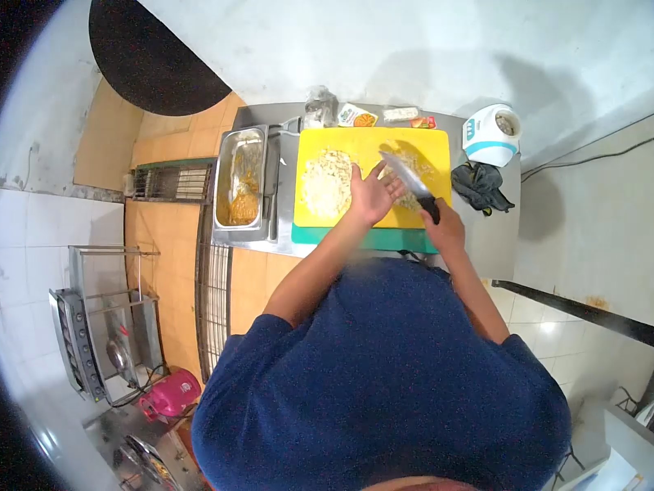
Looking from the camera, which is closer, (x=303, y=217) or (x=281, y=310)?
(x=281, y=310)

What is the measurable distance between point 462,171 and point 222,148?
0.74m

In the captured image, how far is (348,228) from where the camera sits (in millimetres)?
477

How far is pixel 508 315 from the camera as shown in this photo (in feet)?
4.35

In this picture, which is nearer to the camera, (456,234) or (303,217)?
(456,234)

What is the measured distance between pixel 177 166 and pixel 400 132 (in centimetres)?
170.7

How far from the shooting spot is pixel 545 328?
130.8 centimetres

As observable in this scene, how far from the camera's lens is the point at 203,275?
171.1 centimetres

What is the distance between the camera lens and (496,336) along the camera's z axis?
0.38 meters

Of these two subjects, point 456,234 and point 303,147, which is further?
point 303,147

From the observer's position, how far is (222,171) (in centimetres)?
73.9

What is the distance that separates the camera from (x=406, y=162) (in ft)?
2.09

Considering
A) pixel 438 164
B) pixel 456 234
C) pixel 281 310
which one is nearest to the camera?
pixel 281 310

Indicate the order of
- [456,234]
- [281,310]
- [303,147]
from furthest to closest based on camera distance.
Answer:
[303,147]
[456,234]
[281,310]

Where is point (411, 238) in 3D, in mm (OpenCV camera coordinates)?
(229, -18, 654)

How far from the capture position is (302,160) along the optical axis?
0.71 metres

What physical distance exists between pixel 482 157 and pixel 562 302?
2.054 ft

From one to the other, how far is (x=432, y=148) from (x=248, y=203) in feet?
1.90

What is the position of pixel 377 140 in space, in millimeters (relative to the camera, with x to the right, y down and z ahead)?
(140, -305, 670)

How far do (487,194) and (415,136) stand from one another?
0.27m

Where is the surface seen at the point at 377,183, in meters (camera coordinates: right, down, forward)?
(0.110, -0.137, 0.537)

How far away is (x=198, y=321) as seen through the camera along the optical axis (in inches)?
69.04

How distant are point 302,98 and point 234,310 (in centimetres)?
146.8
